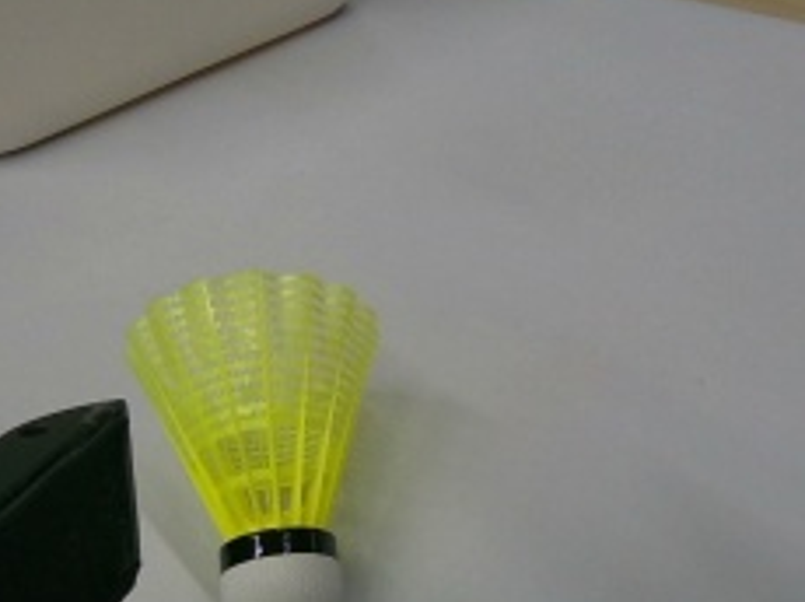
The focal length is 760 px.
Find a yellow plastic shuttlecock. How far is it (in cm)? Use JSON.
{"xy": [253, 344], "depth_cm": 17.7}
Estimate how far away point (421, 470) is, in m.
0.202
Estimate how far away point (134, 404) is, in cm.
23.3
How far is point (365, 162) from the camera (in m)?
0.320
